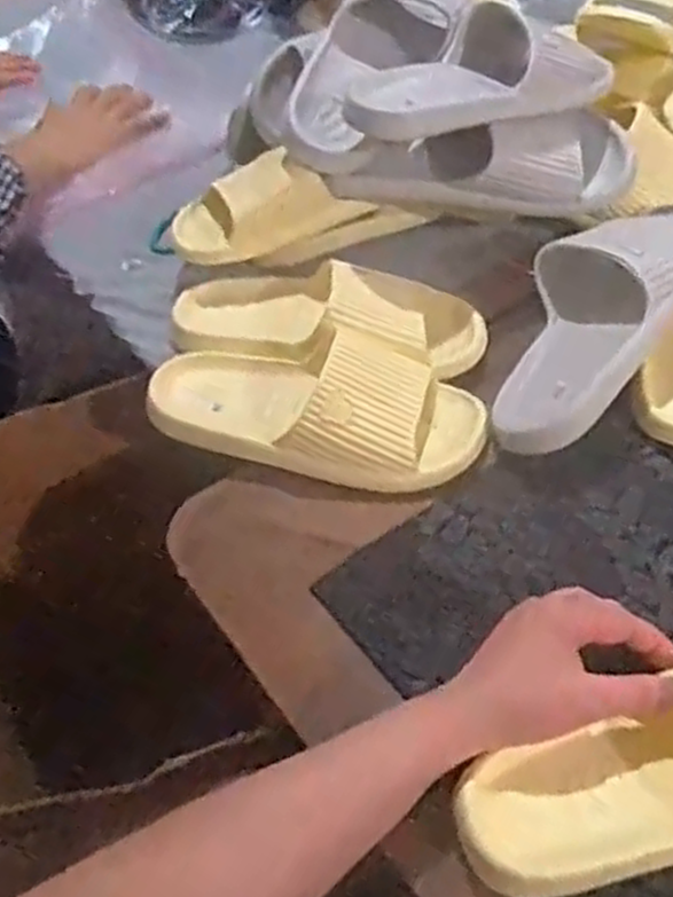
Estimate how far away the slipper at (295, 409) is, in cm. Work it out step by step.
Opposite edges: (166, 361), (485, 448)
Physical span across the line of sight ≈ 24.7 cm
Span in pixels = √((485 − 166)² + (448 − 361)²) = 331 px
Focal length ≈ 910 px
Depth = focal length × physical span / span in pixels = 910 × 24.7 / 331 = 67.9 cm
